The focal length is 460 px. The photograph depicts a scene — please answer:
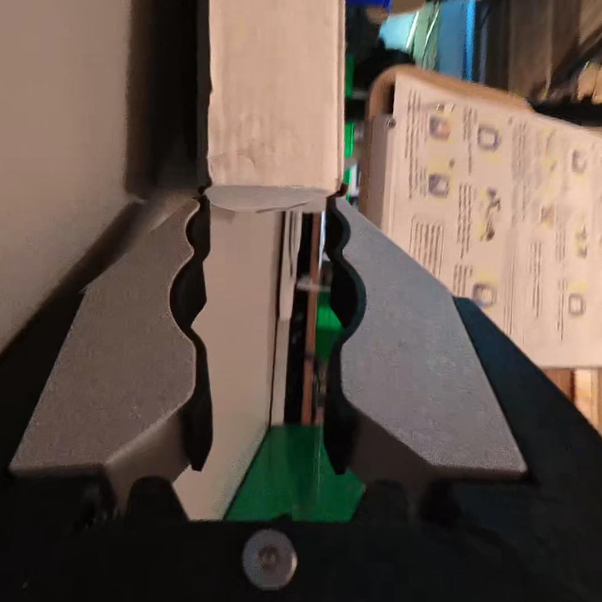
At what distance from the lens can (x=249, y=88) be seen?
0.123 m

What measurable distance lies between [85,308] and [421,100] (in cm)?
47.2

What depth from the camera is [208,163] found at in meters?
0.122

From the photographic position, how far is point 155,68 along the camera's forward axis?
129mm

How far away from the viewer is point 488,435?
0.236 ft

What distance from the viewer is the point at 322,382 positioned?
1915 millimetres

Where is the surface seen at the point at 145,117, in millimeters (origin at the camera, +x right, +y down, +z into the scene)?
(-46, -54, 125)

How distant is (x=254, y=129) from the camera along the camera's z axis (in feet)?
0.414

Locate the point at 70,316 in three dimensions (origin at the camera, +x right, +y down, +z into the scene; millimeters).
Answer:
(-44, 2, 85)

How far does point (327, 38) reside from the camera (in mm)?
134

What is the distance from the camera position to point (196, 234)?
0.117 m

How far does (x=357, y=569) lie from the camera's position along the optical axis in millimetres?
54

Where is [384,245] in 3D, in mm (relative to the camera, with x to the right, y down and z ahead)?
(19, -14, 110)
